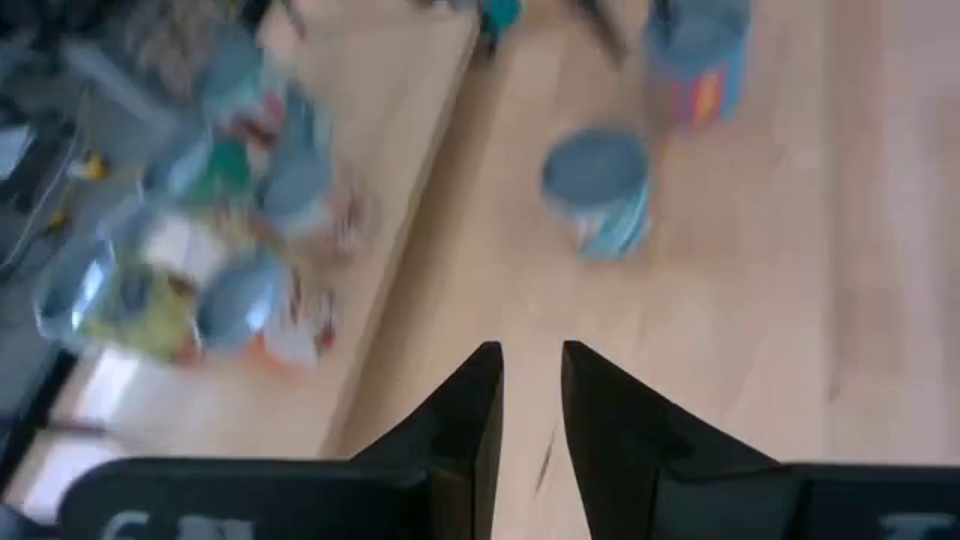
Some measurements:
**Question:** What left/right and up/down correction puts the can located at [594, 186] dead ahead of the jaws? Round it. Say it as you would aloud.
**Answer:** right by five centimetres, then up by one centimetre

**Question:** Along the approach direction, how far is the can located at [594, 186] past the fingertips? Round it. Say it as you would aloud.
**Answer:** nineteen centimetres

